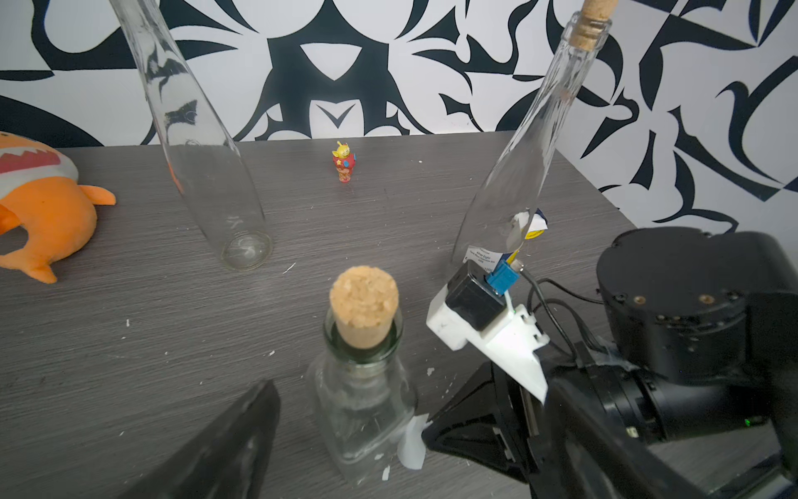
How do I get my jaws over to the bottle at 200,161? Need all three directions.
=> 210 millimeters left; 26 millimeters up; 225 millimeters forward
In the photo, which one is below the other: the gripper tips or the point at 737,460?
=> the point at 737,460
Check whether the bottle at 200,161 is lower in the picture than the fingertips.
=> no
